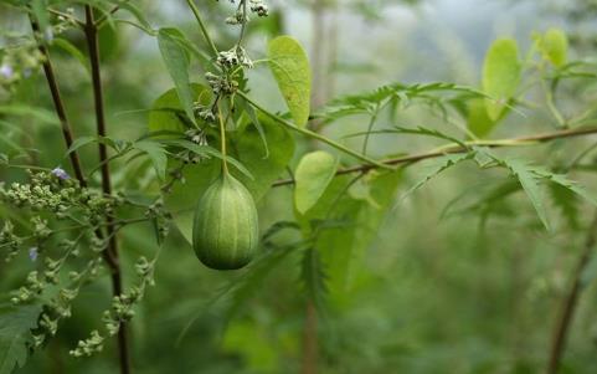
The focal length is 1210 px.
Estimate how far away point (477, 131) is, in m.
0.818
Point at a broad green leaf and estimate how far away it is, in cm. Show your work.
Location: (243, 155)
Opposite edges: (169, 209), (289, 136)
Apparent span = √((289 - 169)² + (209 - 136)²) = 140 px
Real span ≈ 7.8 cm
Depth = focal length × real span / apparent span = 1210 × 7.8 / 140 = 67.4 cm
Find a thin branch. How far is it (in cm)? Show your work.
Location: (60, 107)
Opposite edges: (30, 16), (83, 187)
Apparent span = √((83 - 30)² + (187 - 16)²) = 179 px
Real span ≈ 9.7 cm
Depth = focal length × real span / apparent span = 1210 × 9.7 / 179 = 65.6 cm
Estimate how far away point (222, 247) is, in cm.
59.2
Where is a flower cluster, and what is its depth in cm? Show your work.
Location: (118, 311)
Opposite edges: (77, 357), (155, 260)
Apparent span = √((155 - 77)² + (357 - 260)²) = 124 px
Real span ≈ 6.5 cm
Depth = focal length × real span / apparent span = 1210 × 6.5 / 124 = 63.4 cm
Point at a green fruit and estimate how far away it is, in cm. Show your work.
Location: (226, 225)
Opposite edges: (224, 269), (227, 173)
Apparent span = √((227 - 224)² + (269 - 173)²) = 96 px
Real span ≈ 4.7 cm
Depth = focal length × real span / apparent span = 1210 × 4.7 / 96 = 59.2 cm
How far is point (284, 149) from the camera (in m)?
0.677
